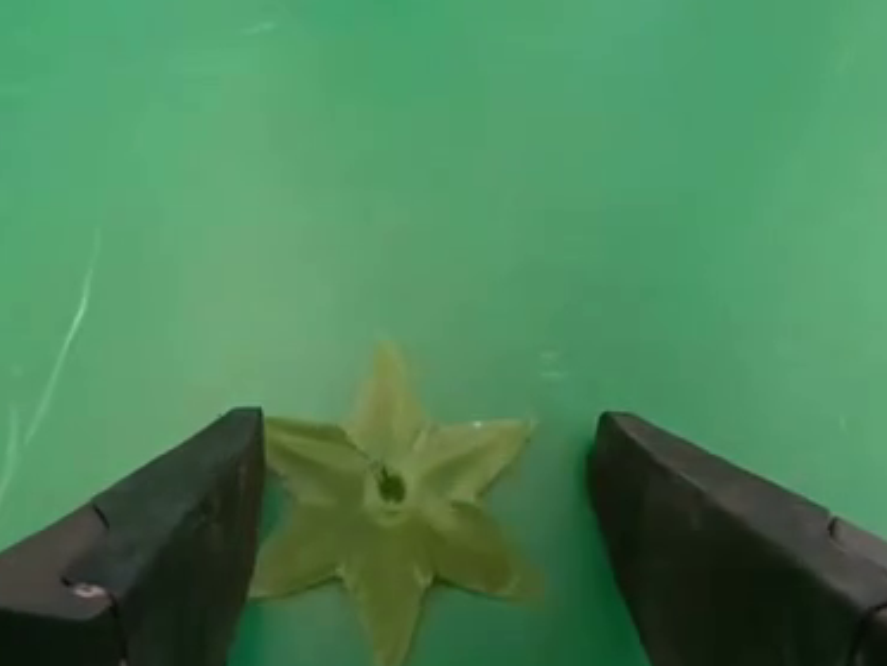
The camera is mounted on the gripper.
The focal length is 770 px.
- Need the left-right offset of the green star-shaped leaf wrt the fingertips. Use mm.
- left 4 millimeters
- wrist camera vertical offset from the tool axis to the green star-shaped leaf
Use mm.
- down 7 millimeters
